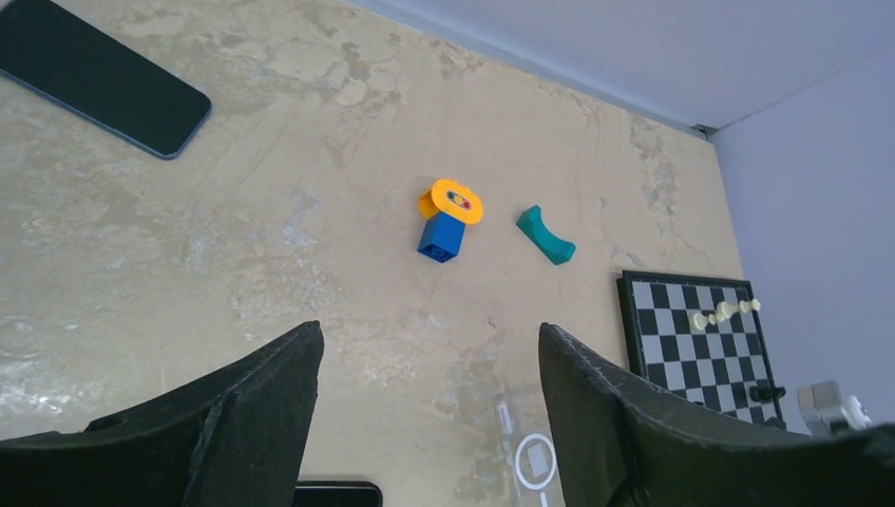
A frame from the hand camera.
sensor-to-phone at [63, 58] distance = 35.0cm
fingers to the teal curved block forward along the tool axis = 29.5cm
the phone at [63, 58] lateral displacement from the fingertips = 29.6cm left
